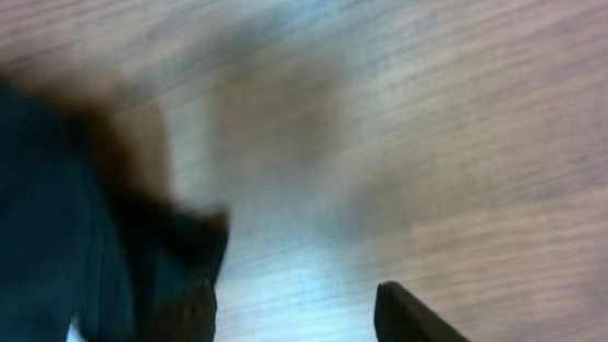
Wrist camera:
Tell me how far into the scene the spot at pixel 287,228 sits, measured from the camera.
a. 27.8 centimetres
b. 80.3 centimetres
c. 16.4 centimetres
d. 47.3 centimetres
c
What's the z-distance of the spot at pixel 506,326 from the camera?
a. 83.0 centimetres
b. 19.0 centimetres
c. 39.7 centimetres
b
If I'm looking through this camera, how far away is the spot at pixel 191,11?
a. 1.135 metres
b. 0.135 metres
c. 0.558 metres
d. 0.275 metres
b
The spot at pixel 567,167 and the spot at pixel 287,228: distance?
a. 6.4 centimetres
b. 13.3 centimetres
b
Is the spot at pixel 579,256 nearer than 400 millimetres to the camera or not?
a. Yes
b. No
a
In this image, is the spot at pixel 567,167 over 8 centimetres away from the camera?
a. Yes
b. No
a
